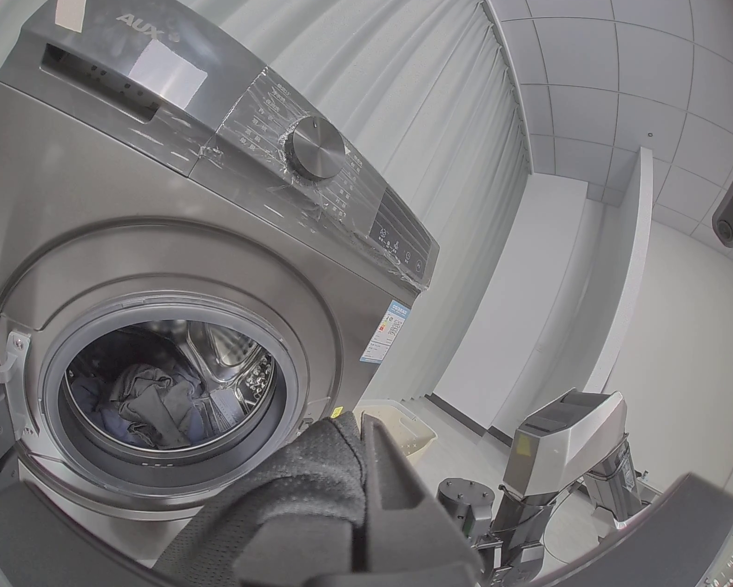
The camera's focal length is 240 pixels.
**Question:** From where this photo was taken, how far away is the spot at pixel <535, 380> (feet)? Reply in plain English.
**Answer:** Close to 6.6 feet.

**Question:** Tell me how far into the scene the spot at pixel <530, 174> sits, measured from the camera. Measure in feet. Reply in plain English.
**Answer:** 7.9 feet.

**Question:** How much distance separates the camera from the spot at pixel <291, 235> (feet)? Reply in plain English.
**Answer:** Its depth is about 0.7 feet.

